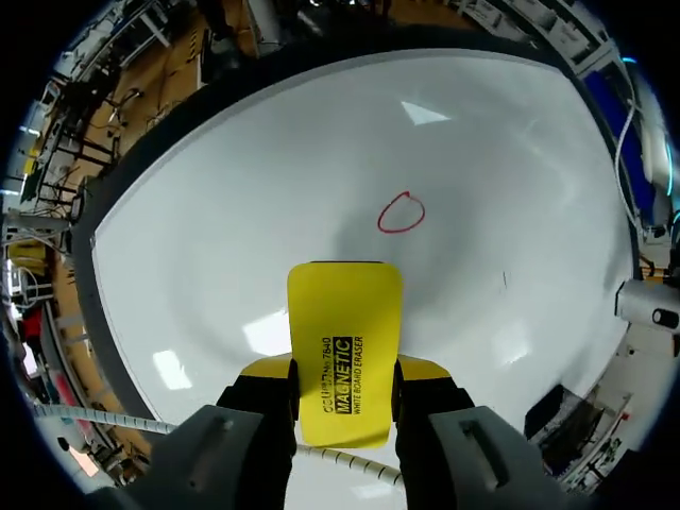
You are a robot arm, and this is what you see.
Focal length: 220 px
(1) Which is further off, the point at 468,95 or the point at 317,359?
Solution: point at 468,95
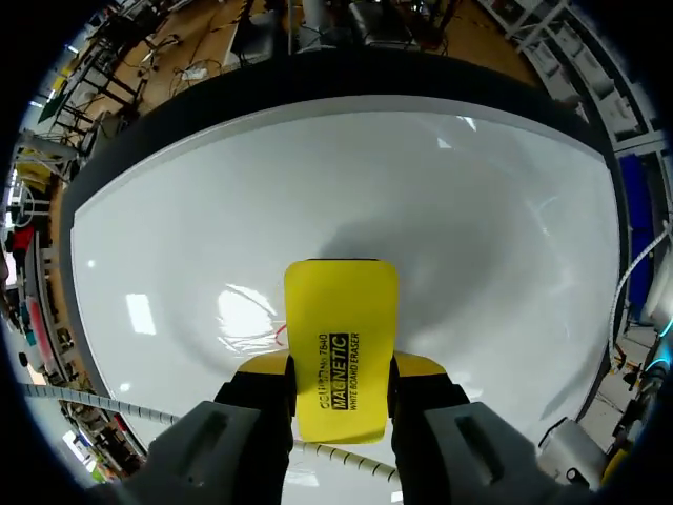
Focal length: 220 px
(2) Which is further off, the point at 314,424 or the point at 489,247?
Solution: point at 489,247
